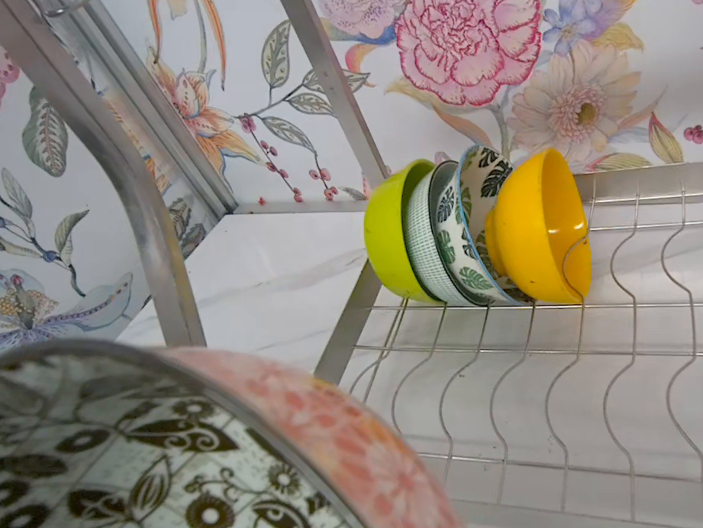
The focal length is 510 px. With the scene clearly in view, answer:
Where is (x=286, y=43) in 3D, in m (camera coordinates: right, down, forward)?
(-0.063, -0.227, 0.622)

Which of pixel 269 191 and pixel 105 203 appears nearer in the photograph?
pixel 105 203

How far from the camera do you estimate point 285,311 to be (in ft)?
1.910

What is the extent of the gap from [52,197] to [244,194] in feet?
0.745

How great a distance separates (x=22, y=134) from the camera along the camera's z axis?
682 millimetres

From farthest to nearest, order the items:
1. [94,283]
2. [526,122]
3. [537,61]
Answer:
[94,283], [526,122], [537,61]

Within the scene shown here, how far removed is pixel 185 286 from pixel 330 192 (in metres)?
0.454

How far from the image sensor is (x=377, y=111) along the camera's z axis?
0.620 metres

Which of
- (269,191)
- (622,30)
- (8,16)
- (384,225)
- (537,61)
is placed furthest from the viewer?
(269,191)

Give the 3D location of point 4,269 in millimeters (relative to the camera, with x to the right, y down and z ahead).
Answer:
(-361, 10, 670)

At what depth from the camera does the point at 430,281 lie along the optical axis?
38.2 centimetres

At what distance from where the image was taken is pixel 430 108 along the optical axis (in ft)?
1.899

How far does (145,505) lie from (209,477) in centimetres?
1.7

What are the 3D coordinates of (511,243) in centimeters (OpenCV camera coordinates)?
(11.1, -1.4, 34.2)

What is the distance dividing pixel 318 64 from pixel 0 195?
0.417m

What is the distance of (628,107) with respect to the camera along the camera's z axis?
0.462 metres

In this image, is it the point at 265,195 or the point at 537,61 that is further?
the point at 265,195

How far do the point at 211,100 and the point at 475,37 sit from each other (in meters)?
0.375

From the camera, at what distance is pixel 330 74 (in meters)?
0.440

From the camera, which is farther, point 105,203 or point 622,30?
point 105,203

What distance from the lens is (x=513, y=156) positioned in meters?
0.559

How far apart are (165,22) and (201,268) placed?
10.66 inches

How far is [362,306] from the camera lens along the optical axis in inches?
17.51
